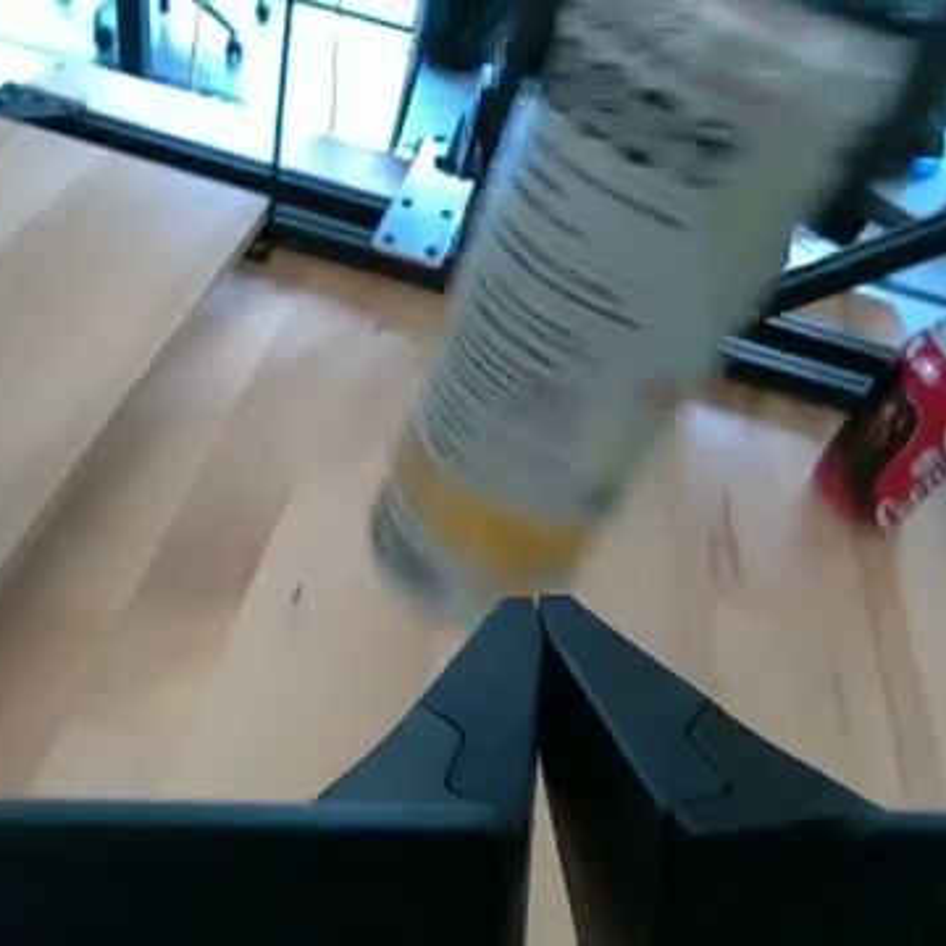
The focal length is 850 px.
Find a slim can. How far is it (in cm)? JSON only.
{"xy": [710, 101], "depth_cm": 12.4}
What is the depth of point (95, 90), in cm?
66.6
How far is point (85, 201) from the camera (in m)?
0.51
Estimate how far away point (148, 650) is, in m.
0.37
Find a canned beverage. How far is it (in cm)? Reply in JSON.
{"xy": [944, 398], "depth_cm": 45.6}
